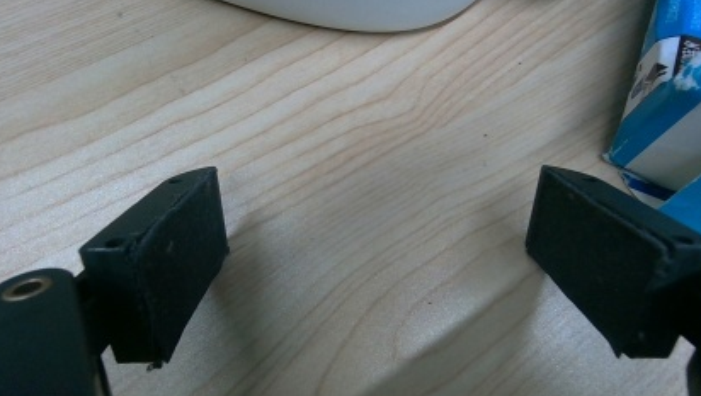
Give me the depth of the surface at (48, 175). Use millimetres. I'd say 109 mm.
Give me the depth of the surface at (262, 62). Use millimetres. I'd say 126 mm.
Give me the depth of the surface at (85, 101). Use millimetres. I'd say 119 mm.
Give me the depth of the surface at (667, 187). Use millimetres. I'd say 105 mm.
Give me the depth of the surface at (383, 315). Use millimetres. I'd say 94 mm.
Give me the depth of the surface at (148, 136). Use millimetres. I'd say 114 mm.
Say the depth of the surface at (228, 277). Use millimetres. That's 98 mm.
Distance, the surface at (262, 62) to the surface at (667, 187) (millimetres)? I get 131 mm.
